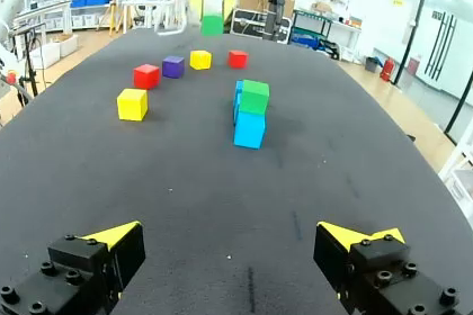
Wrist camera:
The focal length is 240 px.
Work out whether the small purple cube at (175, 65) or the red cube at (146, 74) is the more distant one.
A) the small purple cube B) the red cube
A)
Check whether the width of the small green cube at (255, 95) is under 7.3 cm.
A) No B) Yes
B)
